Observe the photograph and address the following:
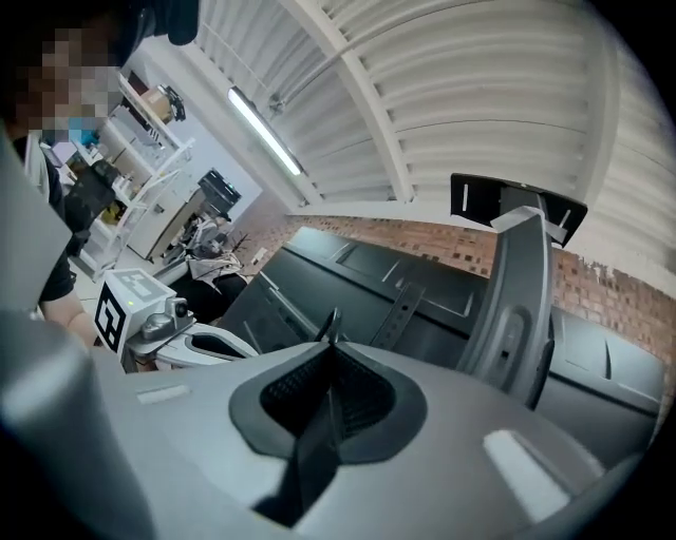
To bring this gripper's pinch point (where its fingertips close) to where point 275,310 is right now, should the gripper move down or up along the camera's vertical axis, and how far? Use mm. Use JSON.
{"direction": "down", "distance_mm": 47}

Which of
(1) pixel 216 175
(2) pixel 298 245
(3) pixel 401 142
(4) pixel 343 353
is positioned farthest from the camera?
(1) pixel 216 175

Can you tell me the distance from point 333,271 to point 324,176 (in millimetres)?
2040

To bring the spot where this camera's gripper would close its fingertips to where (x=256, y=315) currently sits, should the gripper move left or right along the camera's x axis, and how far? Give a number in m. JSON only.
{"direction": "left", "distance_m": 0.203}

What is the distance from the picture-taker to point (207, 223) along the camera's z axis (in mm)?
2012

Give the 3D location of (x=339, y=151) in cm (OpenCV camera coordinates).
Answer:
(2.7, -124.6, 147.4)

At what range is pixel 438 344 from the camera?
0.19m

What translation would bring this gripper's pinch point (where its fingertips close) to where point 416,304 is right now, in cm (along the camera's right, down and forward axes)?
(12.8, 0.1, 12.0)

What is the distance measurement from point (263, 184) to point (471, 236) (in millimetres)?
2781

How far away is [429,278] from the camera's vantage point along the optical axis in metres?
0.26

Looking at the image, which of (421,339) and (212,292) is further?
(212,292)

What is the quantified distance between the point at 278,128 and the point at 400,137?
1.51 meters

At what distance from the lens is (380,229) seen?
4.330 feet

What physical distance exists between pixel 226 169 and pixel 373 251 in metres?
3.46

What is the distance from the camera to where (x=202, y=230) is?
6.338 feet

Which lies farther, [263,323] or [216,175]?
[216,175]

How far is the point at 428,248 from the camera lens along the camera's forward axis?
0.96 m

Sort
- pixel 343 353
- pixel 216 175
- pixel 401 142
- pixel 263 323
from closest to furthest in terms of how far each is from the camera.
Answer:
pixel 343 353 → pixel 263 323 → pixel 401 142 → pixel 216 175

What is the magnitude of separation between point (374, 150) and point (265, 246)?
2.04 m

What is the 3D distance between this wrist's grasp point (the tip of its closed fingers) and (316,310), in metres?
0.21

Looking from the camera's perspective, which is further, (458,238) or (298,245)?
(458,238)

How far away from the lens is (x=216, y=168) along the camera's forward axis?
225.1cm

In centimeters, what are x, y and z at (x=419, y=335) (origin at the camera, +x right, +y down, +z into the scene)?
(11.9, 9.7, 20.6)

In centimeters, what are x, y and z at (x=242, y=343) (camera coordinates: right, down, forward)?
(-10.9, 8.6, 16.0)

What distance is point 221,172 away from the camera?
2341 millimetres

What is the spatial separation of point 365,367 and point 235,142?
2.85m

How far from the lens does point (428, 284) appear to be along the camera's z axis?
0.841ft
